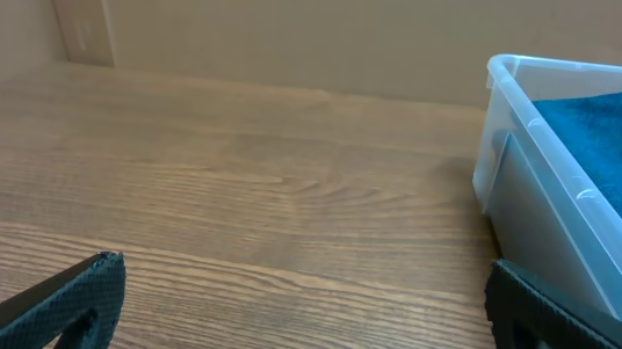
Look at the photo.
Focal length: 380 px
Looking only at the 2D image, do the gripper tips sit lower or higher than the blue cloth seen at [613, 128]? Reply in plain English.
The gripper tips are lower in the 2D image.
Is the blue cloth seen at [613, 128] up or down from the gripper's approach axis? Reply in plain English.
You'd move down.
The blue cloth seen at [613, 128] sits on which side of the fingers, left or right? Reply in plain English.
It's right for the blue cloth seen at [613, 128].
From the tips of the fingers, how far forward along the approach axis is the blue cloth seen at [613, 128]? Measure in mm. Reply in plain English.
That'd be 191 mm.
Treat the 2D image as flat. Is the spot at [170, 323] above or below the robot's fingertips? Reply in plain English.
In the 2D image, the spot at [170, 323] is below the robot's fingertips.
